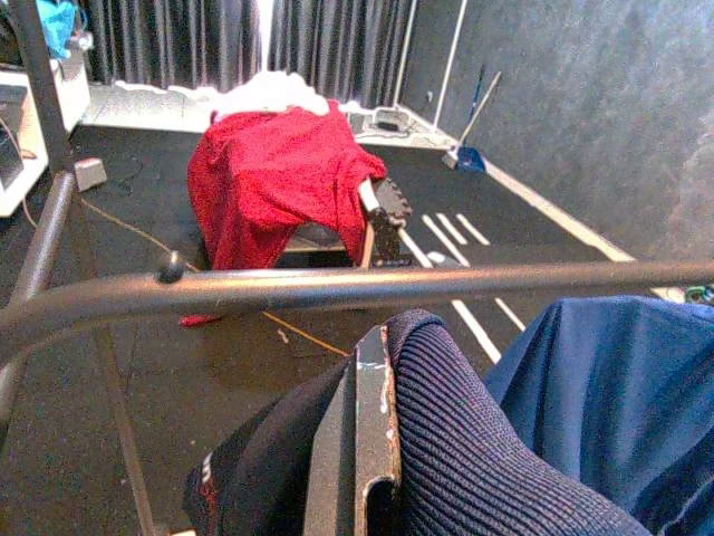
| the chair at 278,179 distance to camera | 114.6 cm. |
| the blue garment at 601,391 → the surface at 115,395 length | 56.3 cm. |
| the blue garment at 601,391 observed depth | 49.7 cm. |
